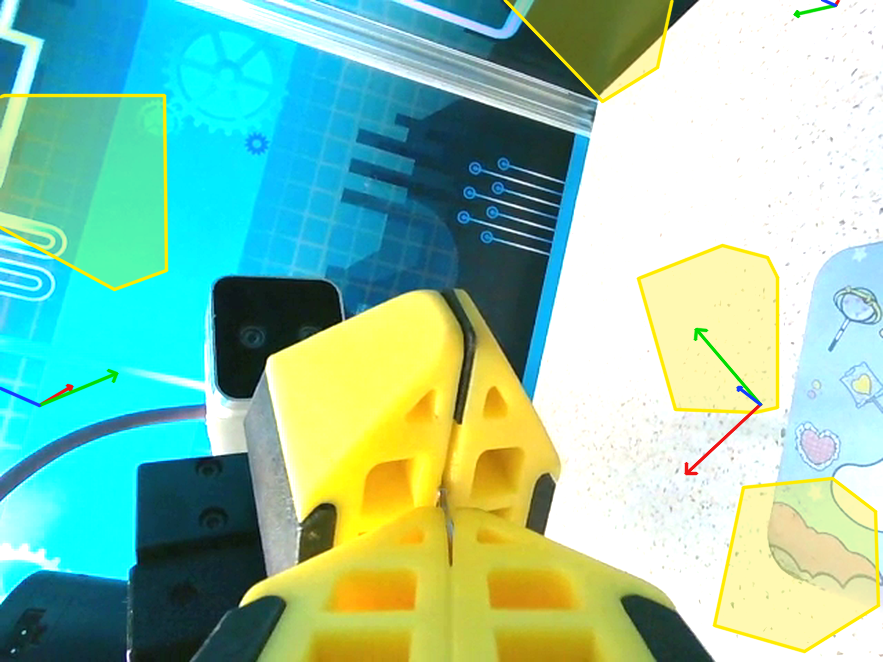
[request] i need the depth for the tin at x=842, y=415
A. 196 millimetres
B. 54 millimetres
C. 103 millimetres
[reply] A
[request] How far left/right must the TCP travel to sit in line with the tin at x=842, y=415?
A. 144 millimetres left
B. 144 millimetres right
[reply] B
